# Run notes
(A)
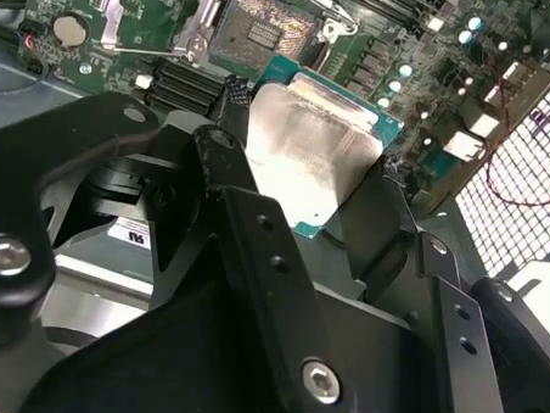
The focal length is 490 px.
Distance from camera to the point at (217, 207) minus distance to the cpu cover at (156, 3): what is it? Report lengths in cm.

-20.2 cm

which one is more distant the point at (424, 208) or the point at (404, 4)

the point at (424, 208)

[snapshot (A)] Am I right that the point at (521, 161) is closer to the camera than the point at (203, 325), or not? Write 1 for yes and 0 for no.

0

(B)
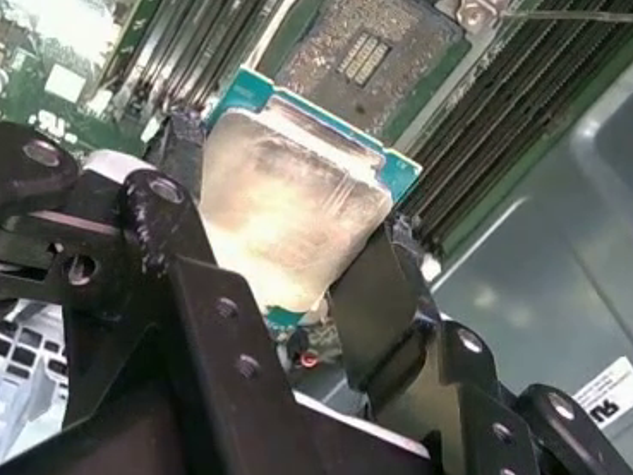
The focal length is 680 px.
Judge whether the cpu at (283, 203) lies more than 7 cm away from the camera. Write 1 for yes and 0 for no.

1

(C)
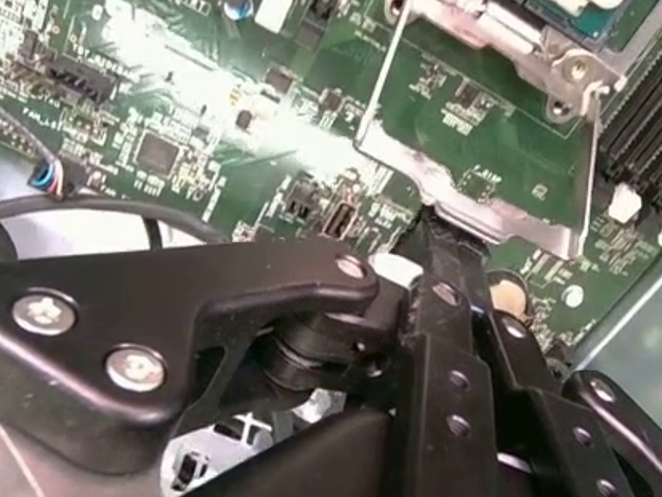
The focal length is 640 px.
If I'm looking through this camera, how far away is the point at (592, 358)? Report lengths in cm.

22.3 cm

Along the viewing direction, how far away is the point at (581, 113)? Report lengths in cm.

18.6 cm

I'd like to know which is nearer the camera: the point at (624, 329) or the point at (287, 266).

the point at (287, 266)

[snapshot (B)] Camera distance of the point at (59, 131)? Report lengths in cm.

27.0 cm

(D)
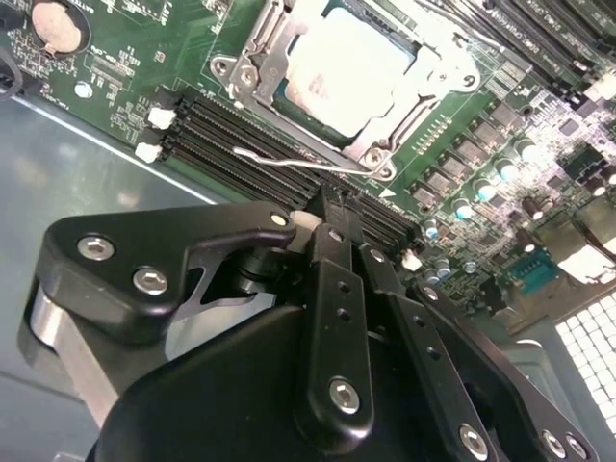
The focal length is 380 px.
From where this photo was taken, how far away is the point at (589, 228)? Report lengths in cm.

18.8 cm

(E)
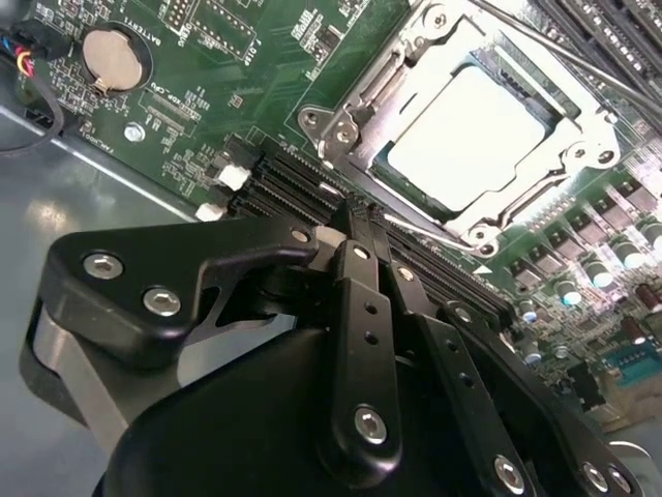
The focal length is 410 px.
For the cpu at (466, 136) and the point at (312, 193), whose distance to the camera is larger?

the point at (312, 193)

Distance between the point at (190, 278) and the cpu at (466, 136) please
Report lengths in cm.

10.7 cm

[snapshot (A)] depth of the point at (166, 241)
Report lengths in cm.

10.4 cm

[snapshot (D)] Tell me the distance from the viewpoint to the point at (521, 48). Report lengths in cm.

15.5 cm

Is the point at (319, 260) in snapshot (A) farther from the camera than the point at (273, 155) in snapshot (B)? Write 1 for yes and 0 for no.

1

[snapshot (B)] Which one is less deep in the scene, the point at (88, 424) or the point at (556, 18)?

the point at (88, 424)

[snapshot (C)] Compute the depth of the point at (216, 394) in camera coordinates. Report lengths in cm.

9.7 cm

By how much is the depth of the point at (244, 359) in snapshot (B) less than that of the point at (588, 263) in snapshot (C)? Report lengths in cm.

13.4 cm

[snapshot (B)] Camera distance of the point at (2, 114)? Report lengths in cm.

26.4 cm

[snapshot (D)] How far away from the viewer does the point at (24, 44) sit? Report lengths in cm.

17.1 cm

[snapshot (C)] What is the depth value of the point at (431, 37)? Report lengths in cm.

18.2 cm

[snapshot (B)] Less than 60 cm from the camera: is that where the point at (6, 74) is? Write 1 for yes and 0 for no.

1

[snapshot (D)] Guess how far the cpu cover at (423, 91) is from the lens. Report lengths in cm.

16.8 cm

